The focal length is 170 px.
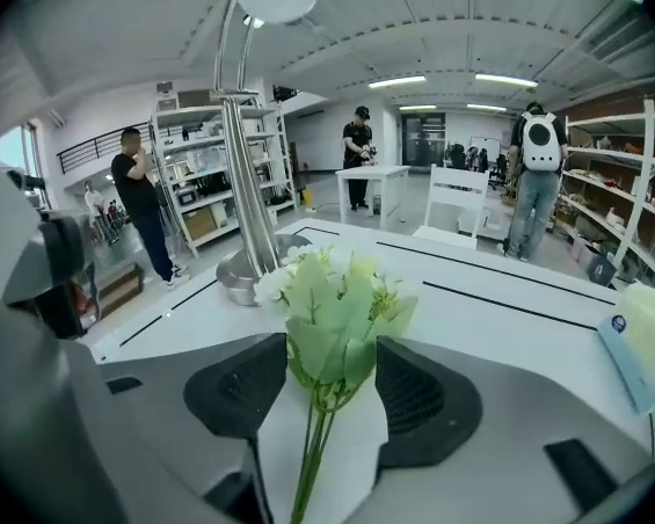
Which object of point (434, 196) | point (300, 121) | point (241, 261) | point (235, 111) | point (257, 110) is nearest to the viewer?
point (235, 111)

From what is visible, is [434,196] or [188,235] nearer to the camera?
[434,196]

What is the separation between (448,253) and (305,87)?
16.260 ft

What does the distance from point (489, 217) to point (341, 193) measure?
173.2 cm

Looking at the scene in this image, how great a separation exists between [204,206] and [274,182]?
1353mm

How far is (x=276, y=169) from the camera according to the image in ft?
10.339

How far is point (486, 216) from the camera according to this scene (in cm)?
150.8

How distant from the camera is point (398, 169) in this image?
1618mm

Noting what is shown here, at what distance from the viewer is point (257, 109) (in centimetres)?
206.9

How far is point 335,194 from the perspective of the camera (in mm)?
3820

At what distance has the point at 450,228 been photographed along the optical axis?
1999mm

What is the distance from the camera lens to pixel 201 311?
0.197 metres

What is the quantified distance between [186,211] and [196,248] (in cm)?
59.1

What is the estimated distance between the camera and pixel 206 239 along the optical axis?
2.168 metres

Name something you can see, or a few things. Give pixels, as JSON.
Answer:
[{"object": "flowers", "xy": [333, 308]}]

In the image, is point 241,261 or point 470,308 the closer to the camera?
point 470,308

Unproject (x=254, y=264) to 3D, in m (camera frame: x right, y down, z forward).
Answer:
(-0.096, 0.005, 0.222)

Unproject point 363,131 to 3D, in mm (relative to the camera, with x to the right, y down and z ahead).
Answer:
(489, -1761, 1988)
